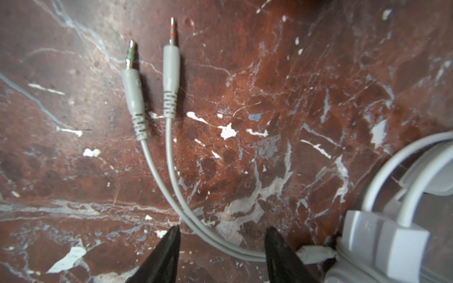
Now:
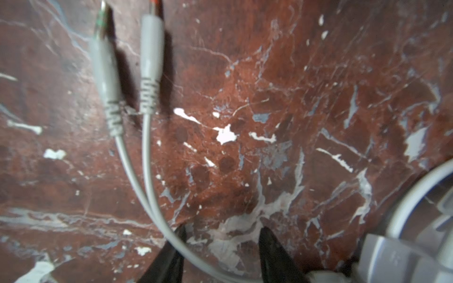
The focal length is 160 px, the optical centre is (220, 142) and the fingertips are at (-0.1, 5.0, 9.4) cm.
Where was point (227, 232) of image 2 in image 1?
[231, 214]
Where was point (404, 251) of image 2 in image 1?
[374, 219]
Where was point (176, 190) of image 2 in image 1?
[188, 179]
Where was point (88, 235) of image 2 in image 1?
[116, 221]
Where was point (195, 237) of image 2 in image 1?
[205, 219]
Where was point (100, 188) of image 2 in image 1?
[127, 179]
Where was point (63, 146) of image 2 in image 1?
[98, 145]
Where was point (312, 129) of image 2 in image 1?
[296, 124]
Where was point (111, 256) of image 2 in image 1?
[134, 240]
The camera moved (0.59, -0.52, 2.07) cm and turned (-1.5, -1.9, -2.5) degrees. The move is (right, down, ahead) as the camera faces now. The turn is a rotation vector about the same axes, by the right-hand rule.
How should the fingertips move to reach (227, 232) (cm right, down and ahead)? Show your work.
In image 1: (231, 214)
Lens distortion: small
Without the rotation = (231, 214) rotated by (1.5, 1.9, 2.5) degrees = (233, 210)
Parallax in y = 210 - 232 = -22 px
Pixels from centre = 210 - 142 = 68 px
Depth = (focal length * move down - pixels from centre * move ahead) / parallax = (160 * (-0.52) - 68 * 2.07) / (-22) = (-83.2 - 140.76) / (-22) = -223.96 / (-22) = 10.2 cm
Right of the camera: about 0.4 cm
Down from the camera: about 5.4 cm
From the fingertips = (right, down, depth) - fingertips = (0.4, 5.4, 10.2) - (-0.1, 5.0, 9.4) = (0.5, 0.4, 0.8) cm
If I closed now, would that point be between the fingertips? maybe
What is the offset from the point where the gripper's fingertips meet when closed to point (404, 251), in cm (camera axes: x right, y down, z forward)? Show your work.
In image 1: (374, 219)
Lens distortion: small
Without the rotation = (374, 219) rotated by (1.5, 1.9, 2.5) degrees = (379, 223)
Parallax in y = 223 - 251 = -28 px
Pixels from centre = 223 - 142 = 81 px
Depth = (focal length * move down - pixels from centre * move ahead) / parallax = (160 * (-0.52) - 81 * 2.07) / (-28) = (-83.2 - 167.67) / (-28) = -250.87 / (-28) = 9.0 cm
Right of the camera: about 10.3 cm
Down from the camera: about 5.7 cm
From the fingertips = (right, down, depth) - fingertips = (10.3, 5.7, 9.0) - (-0.1, 5.0, 9.4) = (10.4, 0.7, -0.4) cm
If I closed now, would that point be between the fingertips? no
